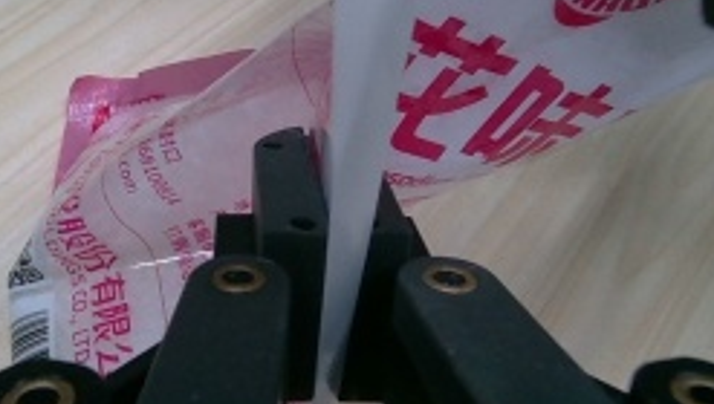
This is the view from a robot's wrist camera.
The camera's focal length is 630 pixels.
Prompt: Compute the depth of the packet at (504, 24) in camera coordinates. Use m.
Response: around 0.093 m

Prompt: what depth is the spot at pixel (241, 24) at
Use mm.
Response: around 228 mm

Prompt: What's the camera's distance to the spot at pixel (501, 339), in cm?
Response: around 6.8 cm

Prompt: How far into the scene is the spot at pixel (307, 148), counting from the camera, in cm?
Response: around 10.2 cm

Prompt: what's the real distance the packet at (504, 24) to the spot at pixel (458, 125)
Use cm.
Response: around 2.0 cm

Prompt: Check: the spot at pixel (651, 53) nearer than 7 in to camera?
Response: yes

